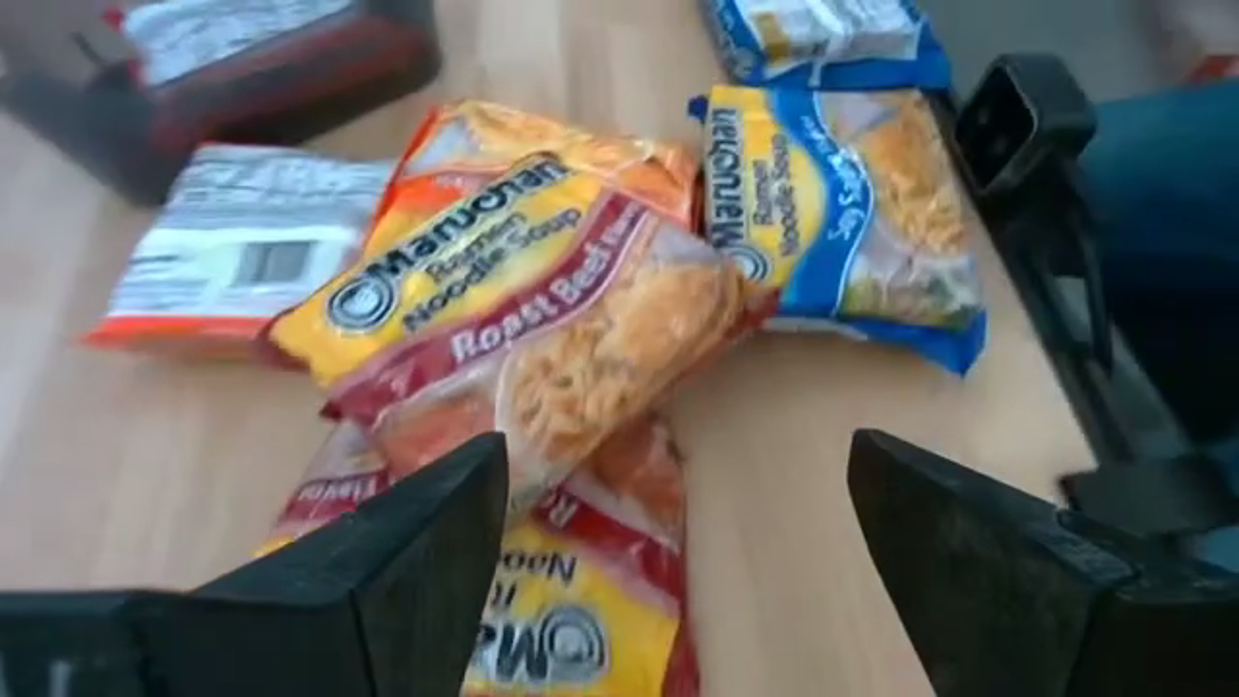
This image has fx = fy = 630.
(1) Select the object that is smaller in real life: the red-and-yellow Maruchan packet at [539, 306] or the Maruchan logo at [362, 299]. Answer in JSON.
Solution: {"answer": "Maruchan logo"}
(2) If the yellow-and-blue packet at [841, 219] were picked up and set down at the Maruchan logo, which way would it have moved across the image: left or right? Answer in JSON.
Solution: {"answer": "left"}
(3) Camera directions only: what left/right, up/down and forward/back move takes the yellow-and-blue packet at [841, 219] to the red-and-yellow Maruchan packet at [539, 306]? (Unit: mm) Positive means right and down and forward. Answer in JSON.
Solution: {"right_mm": -110, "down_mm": 39, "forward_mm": -61}
